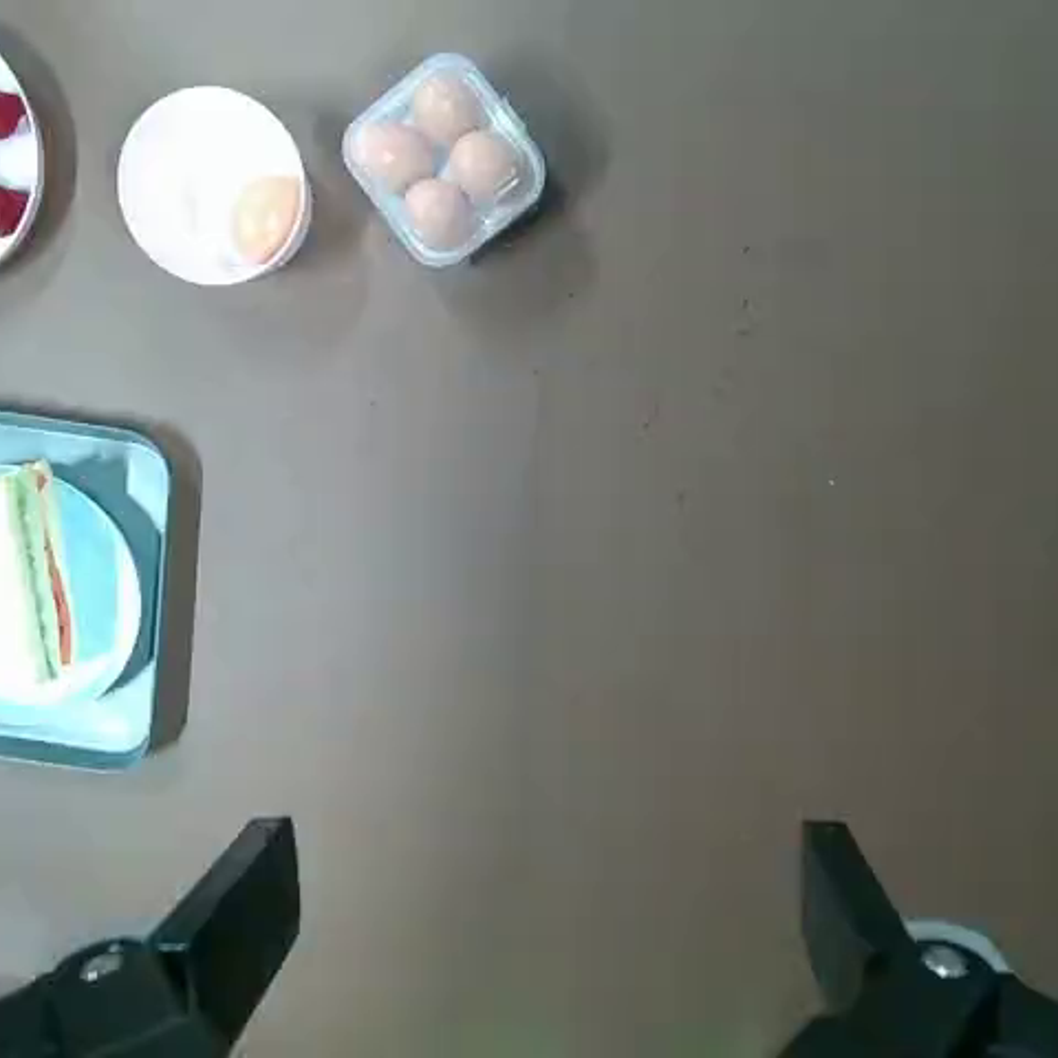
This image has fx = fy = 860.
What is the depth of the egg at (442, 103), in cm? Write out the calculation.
Real size ≈ 3.5 cm
Edges: (426, 79), (461, 132)
Apparent size = √((461 − 426)² + (132 − 79)²) = 64 px
Distance = focal length × real size ÷ apparent size = 860 × 3.5 ÷ 64 = 47.0 cm
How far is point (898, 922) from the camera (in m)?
0.108
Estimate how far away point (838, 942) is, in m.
0.115
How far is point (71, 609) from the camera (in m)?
0.592
